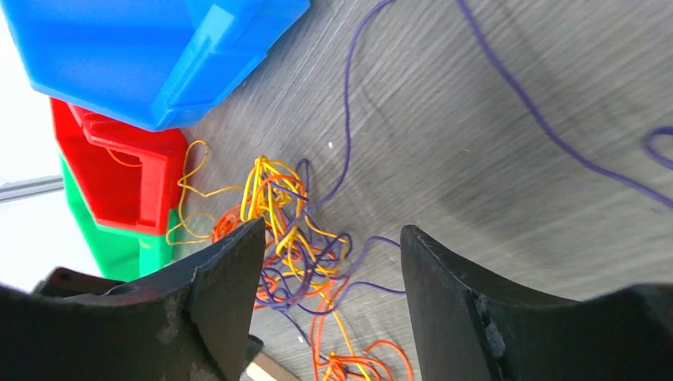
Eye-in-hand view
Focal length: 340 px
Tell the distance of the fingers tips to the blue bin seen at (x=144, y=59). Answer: 19.1 cm
